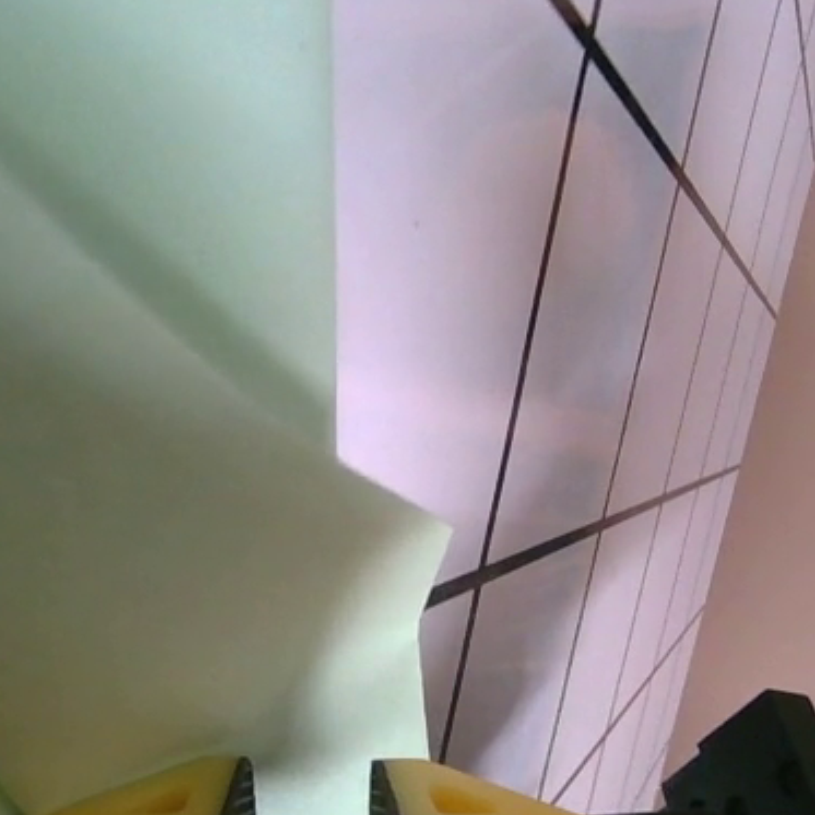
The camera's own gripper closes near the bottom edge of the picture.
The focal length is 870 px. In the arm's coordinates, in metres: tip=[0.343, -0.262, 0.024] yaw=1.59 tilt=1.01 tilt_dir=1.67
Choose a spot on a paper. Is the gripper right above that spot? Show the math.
Paper: pixel (42, 390)
Going straight down, the gripper lands at: (220, 755)
Offset right in the picture ≈ -0.018 m
Offset up in the picture ≈ 0.047 m
Picture right, in the arm's axes = (cos(yaw), sin(yaw)) = (cos(1.59), sin(1.59)) = (-0.019, 1.000)
Picture up, in the arm's axes = (-sin(yaw), cos(yaw)) = (-1.000, -0.019)
Move = offset right × picture right + offset up × picture up = -0.018 × (-0.019, 1.000) + 0.047 × (-1.000, -0.019) = (-0.047, -0.019) m
New position = tip + move = (0.343, -0.262) + (-0.047, -0.019) = (0.296, -0.281) m
Length of the move = √((-0.047)² + (-0.019)²) = 0.051 m
Lined up (within 0.02 m)? 0.051 ≥ 0.02, so no
